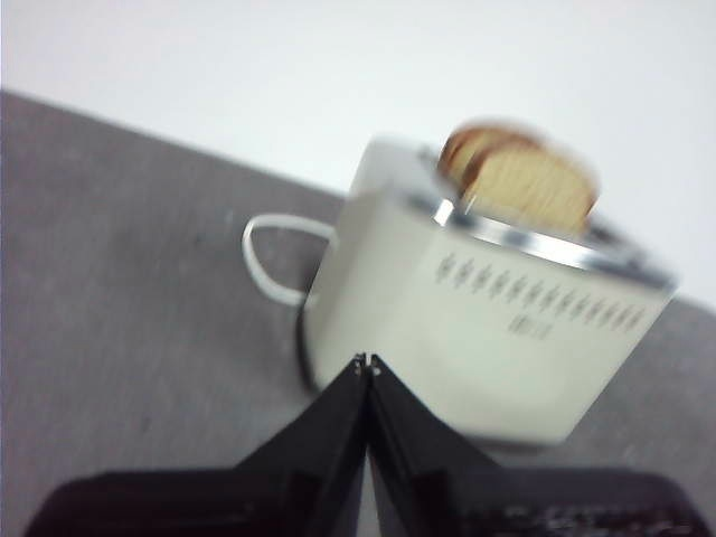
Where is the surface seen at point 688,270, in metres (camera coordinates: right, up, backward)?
(0.642, -0.002, -1.020)

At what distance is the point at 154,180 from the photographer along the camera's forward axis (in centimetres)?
61.9

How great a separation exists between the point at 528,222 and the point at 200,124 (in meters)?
0.561

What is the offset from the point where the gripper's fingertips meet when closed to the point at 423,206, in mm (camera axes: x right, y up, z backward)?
(35, 66, -180)

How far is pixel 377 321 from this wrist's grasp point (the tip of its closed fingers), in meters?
0.215

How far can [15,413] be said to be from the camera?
0.961 ft

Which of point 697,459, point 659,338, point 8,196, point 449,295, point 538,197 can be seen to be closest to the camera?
point 449,295

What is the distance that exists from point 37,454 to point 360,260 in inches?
8.64

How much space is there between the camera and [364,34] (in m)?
0.720

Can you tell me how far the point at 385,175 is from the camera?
0.343 metres

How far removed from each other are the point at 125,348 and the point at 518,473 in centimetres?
36.6

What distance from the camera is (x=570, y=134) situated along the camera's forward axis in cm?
84.0

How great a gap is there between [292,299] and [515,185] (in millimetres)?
234

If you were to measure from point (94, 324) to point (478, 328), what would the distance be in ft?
0.913

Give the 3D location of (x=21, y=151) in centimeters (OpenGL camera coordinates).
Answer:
(-37.9, 12.9, -56.0)

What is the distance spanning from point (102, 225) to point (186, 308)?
0.463 ft

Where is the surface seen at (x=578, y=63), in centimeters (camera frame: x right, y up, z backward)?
(32.5, 31.6, -78.2)

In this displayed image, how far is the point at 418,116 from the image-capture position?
0.792 meters

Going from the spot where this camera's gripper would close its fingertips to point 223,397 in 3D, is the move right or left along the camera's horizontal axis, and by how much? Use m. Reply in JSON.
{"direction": "left", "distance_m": 0.102}

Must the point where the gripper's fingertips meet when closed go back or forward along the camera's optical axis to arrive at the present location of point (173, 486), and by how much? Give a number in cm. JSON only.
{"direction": "back", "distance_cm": 7.7}

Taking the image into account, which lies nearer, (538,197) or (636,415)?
(538,197)

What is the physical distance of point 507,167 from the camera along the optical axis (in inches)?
15.93

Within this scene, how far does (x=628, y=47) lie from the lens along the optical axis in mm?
778

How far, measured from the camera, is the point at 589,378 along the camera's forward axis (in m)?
0.399

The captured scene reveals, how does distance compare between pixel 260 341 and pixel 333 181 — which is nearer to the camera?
pixel 260 341

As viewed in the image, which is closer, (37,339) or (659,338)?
(37,339)

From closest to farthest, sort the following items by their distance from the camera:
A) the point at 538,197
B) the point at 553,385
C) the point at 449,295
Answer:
the point at 449,295 → the point at 553,385 → the point at 538,197
